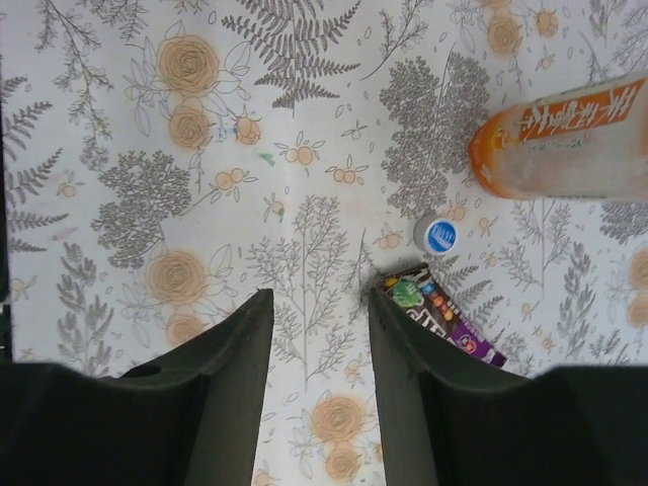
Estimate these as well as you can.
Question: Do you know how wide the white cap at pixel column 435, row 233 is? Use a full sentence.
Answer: To fit around the white cap at pixel column 435, row 233, the fingers should spread 3.3 centimetres.

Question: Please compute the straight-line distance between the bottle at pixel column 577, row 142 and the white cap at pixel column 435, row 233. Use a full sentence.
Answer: As the crow flies, the bottle at pixel column 577, row 142 to the white cap at pixel column 435, row 233 is 11.7 centimetres.

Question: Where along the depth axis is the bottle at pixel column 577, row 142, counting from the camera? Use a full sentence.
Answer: The distance from the camera to the bottle at pixel column 577, row 142 is 21.0 centimetres.

